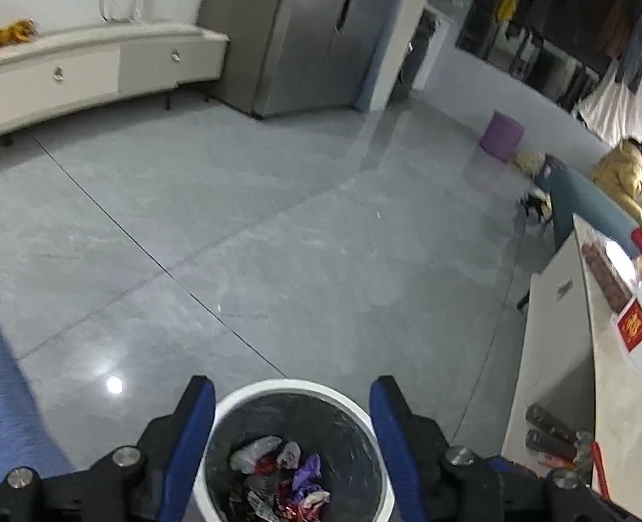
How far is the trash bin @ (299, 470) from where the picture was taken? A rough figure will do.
50 cm
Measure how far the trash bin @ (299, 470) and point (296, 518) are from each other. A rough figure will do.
8 cm
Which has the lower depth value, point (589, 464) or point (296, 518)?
point (296, 518)
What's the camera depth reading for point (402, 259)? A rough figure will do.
125 cm
